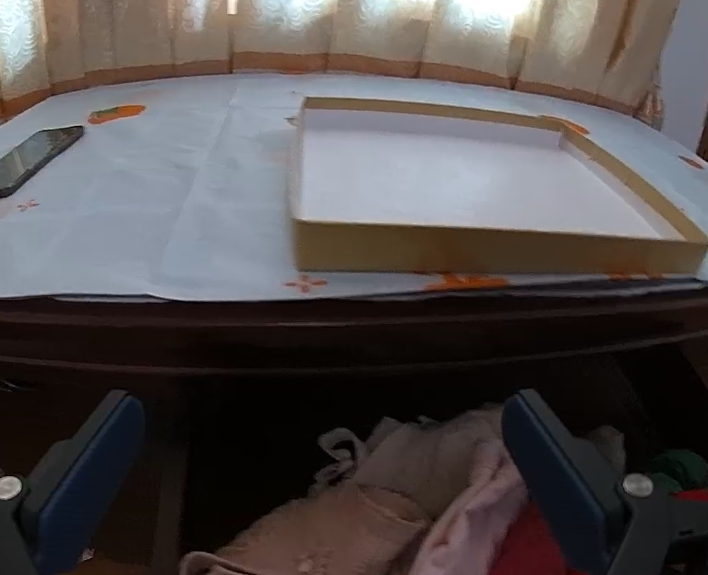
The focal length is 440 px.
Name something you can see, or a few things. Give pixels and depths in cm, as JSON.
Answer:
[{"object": "empty shallow box", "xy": [461, 170], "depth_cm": 32.0}, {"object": "phone", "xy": [23, 161], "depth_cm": 28.8}]

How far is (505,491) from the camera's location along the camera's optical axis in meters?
0.187

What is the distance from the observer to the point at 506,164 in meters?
0.339

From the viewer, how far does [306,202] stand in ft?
0.844

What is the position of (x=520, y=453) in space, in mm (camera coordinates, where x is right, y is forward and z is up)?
(40, 92, -39)

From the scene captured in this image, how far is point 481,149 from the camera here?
0.362 meters

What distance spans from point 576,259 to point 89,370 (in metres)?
0.270

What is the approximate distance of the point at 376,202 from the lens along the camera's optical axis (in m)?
0.264

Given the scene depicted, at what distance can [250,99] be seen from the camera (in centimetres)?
44.5

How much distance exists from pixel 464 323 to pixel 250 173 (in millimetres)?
177

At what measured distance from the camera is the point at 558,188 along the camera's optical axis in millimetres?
311

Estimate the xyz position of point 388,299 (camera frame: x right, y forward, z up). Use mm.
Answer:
(16, 198, -6)

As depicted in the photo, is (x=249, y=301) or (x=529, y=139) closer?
(x=249, y=301)

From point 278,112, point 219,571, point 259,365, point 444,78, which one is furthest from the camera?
point 444,78

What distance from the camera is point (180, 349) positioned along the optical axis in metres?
0.194

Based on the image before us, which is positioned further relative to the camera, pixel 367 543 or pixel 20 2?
pixel 20 2

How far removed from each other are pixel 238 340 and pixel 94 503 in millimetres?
126

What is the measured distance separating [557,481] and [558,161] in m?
0.364
